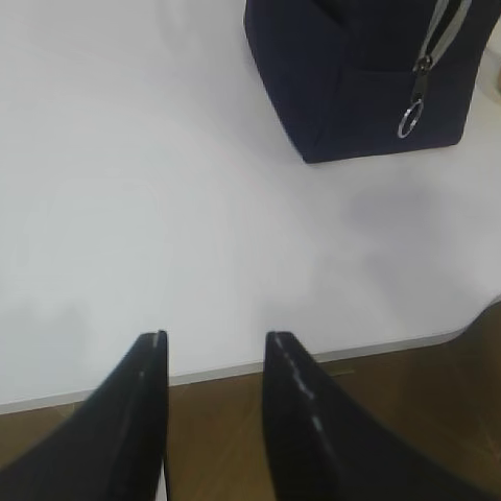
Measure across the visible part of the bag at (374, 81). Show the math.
True size ≈ 18.0 cm
Opposite edges: (263, 81), (474, 81)
Size in pixels = 474 − 263 = 211 px
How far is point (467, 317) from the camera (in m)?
0.368
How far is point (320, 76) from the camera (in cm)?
38.8
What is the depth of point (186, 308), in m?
0.376
